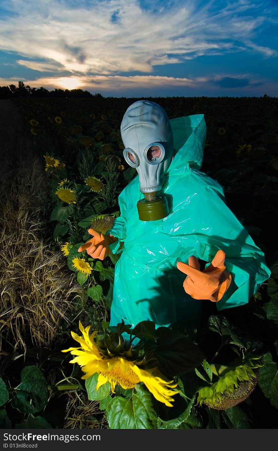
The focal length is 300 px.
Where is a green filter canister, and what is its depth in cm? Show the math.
Position in the image: (153, 208)
Edges: (138, 211), (167, 206)
Apparent span = √((167 - 138)² + (211 - 206)²) = 29 px
Actual span ≈ 10.2 cm
Depth = focal length × actual span / apparent span = 300 × 10.2 / 29 = 105.5 cm
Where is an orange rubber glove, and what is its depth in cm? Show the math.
Position in the image: (206, 278)
Edges: (178, 268), (231, 279)
Apparent span = √((231 - 178)² + (279 - 268)²) = 54 px
Actual span ≈ 16.4 cm
Depth = focal length × actual span / apparent span = 300 × 16.4 / 54 = 91.1 cm
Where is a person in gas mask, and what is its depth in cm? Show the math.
Position in the image: (174, 228)
Edges: (152, 102), (190, 322)
Apparent span = √((190 - 152)² + (322 - 102)²) = 223 px
Actual span ≈ 79.1 cm
Depth = focal length × actual span / apparent span = 300 × 79.1 / 223 = 106.4 cm
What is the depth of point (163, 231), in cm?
110.9
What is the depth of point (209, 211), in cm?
103.6
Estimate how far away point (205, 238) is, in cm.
103.1
